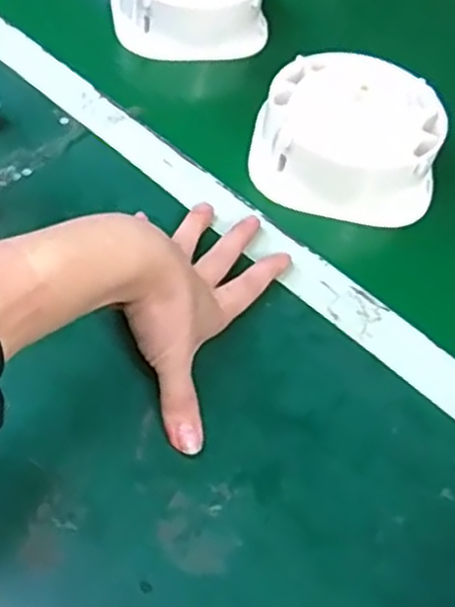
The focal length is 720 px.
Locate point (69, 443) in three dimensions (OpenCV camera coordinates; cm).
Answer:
(-8.6, 7.6, 38.8)

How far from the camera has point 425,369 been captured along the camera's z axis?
17.95 inches

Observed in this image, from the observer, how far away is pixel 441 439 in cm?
42.7

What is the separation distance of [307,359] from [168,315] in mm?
108

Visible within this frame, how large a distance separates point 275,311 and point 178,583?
176mm

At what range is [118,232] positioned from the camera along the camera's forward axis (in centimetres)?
35.0

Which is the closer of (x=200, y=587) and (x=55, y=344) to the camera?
(x=200, y=587)

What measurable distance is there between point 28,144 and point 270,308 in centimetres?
21.7

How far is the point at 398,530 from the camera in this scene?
0.39 m

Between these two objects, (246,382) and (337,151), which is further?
(337,151)

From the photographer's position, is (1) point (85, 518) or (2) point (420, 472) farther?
(2) point (420, 472)

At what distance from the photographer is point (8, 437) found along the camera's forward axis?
38.4cm

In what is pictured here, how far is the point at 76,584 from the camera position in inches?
13.86

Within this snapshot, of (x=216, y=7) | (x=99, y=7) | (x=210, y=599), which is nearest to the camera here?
(x=210, y=599)

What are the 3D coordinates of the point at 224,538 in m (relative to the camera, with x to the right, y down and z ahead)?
(-0.002, 0.119, 0.373)

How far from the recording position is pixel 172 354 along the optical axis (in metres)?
0.39

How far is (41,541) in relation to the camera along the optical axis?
0.36 meters

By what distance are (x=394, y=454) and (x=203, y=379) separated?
4.46 inches

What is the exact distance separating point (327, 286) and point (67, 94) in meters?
0.25

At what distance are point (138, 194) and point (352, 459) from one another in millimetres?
230

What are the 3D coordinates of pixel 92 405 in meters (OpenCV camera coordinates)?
(-0.076, 0.057, 0.401)

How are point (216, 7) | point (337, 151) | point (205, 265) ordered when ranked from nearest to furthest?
1. point (205, 265)
2. point (337, 151)
3. point (216, 7)

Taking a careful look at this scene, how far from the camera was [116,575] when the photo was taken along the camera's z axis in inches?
14.06
